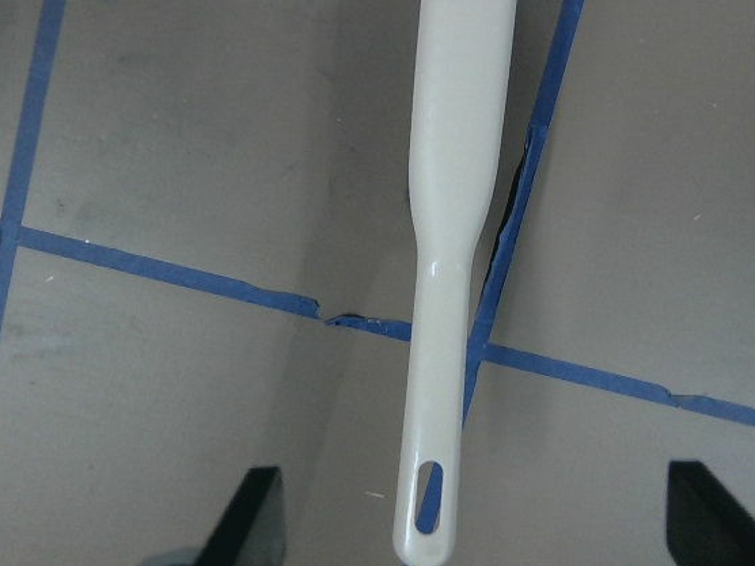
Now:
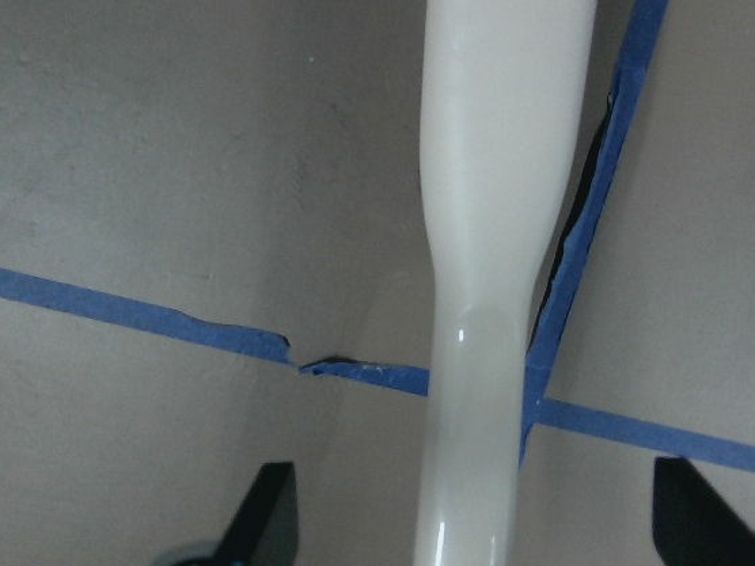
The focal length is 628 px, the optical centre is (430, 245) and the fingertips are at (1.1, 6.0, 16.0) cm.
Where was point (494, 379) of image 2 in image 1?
[451, 313]
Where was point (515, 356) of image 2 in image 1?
[464, 297]
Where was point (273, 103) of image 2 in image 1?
[313, 147]
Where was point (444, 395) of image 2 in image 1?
[420, 326]
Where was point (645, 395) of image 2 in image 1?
[555, 341]
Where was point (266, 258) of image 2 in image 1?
[305, 247]
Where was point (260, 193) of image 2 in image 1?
[303, 204]
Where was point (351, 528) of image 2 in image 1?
[357, 437]
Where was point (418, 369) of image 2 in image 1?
[405, 323]
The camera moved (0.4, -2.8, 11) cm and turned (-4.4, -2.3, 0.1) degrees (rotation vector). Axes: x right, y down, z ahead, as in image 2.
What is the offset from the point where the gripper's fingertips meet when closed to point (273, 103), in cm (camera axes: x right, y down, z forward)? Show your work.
Same point in image 1: (313, 147)
Lens distortion: small
With the camera's turn undone = (313, 147) rotated by (4.4, 2.3, -0.1) degrees = (337, 98)
Parallax in x = 337 - 273 = 64 px
Pixels from centre = 337 - 430 = -93 px
Depth = (focal length * move right - pixels from centre * move ahead) / parallax = (628 * 0.4 - (-93) * 11) / 64 = (251.2 - (-1023)) / 64 = 1274.2 / 64 = 19.9 cm
Right of the camera = (x - centre x) * depth / focal length = (273 - 430) * 19.9 / 628 = -5.0 cm
Down from the camera = (y - centre y) * depth / focal length = (103 - 245) * 19.9 / 628 = -4.5 cm
From the fingertips = (right, down, depth) - fingertips = (-5.0, -4.5, 19.9) - (1.1, 6.0, 16.0) = (-6.1, -10.5, 3.9) cm
If I closed now, would that point be between the fingertips? no
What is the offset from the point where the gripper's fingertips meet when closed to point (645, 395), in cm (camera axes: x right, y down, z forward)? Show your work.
Same point in image 1: (555, 341)
Lens distortion: small
With the camera's turn undone = (555, 341) rotated by (4.4, 2.3, -0.1) degrees = (580, 293)
Parallax in y = 293 - 395 = -102 px
Pixels from centre = 293 - 245 = 48 px
Depth = (focal length * move down - pixels from centre * move ahead) / parallax = (628 * (-2.8) - 48 * 11) / (-102) = (-1758.4 - 528) / (-102) = -2286.4 / (-102) = 22.4 cm
Right of the camera = (x - centre x) * depth / focal length = (645 - 430) * 22.4 / 628 = 7.7 cm
Down from the camera = (y - centre y) * depth / focal length = (395 - 245) * 22.4 / 628 = 5.4 cm
From the fingertips = (right, down, depth) - fingertips = (7.7, 5.4, 22.4) - (1.1, 6.0, 16.0) = (6.6, -0.6, 6.4) cm
If I closed now, would that point be between the fingertips? no
